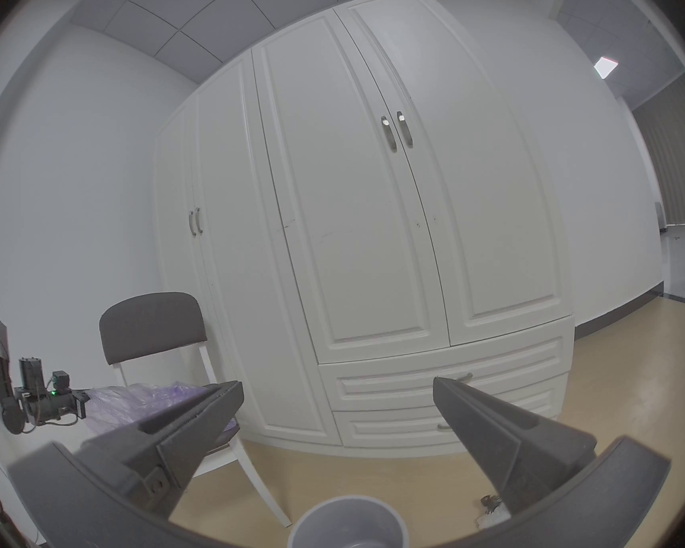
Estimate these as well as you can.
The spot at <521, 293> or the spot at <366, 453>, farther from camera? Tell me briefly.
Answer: the spot at <366, 453>
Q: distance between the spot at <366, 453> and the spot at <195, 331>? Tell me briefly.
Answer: Looks like 30.6 inches.
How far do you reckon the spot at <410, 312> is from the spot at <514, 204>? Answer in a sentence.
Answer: My estimate is 15.9 inches.
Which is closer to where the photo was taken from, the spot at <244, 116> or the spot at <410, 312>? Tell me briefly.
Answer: The spot at <410, 312>, by the look of it.
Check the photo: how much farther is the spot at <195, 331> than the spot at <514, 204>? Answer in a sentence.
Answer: It's 7.3 inches deeper.
